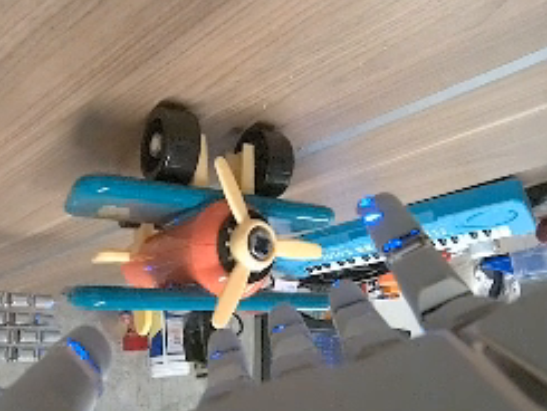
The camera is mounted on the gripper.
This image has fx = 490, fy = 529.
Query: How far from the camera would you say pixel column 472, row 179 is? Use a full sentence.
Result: The distance from the camera to pixel column 472, row 179 is 26.9 in.
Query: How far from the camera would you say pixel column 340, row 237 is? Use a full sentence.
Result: The distance from the camera to pixel column 340, row 237 is 33.8 in.
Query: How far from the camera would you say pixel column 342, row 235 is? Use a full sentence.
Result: The distance from the camera to pixel column 342, row 235 is 33.7 in.
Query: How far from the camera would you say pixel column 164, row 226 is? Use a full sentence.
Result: The distance from the camera to pixel column 164, row 226 is 18.3 in.
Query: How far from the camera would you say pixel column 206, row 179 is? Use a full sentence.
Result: The distance from the camera to pixel column 206, row 179 is 16.2 in.
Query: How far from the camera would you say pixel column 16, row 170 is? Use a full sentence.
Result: The distance from the camera to pixel column 16, row 170 is 18.5 in.
